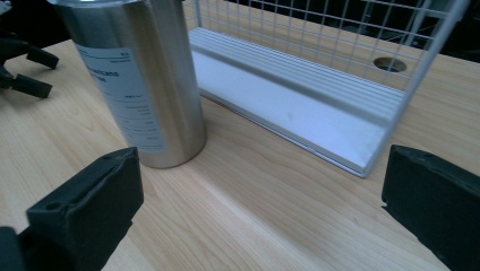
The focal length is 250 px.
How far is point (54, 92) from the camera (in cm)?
37.9
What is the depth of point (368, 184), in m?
0.240
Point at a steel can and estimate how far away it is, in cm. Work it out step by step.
Position in the image: (143, 79)
Edges: (99, 90), (188, 42)
Apparent size = sqrt((188 - 99)^2 + (90 - 42)^2) = 101 px
Actual size ≈ 8.2 cm
Depth = focal length * actual size / apparent size = 250 * 8.2 / 101 = 20.3 cm
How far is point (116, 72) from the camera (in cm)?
18.1
